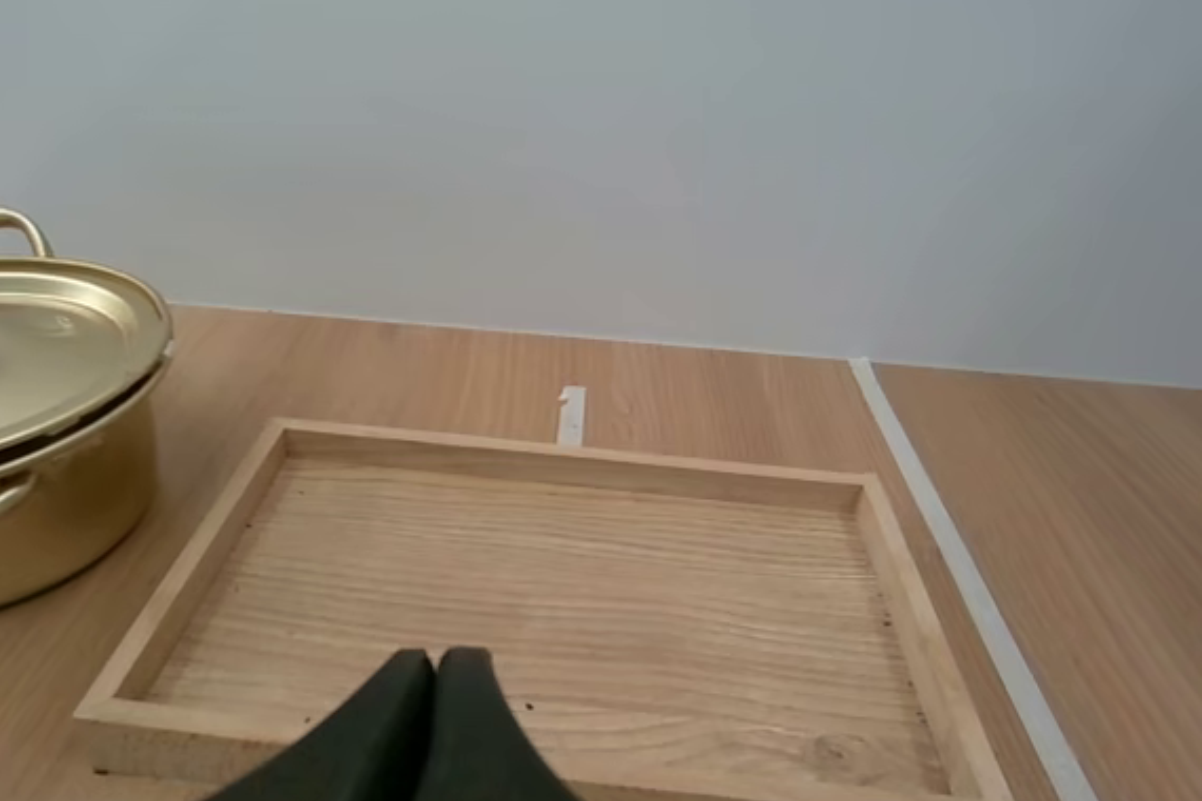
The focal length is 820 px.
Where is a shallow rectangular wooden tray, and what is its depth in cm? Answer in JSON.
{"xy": [549, 584], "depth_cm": 30.1}
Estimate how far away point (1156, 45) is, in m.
0.373
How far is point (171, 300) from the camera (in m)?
0.493
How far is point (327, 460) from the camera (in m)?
0.354
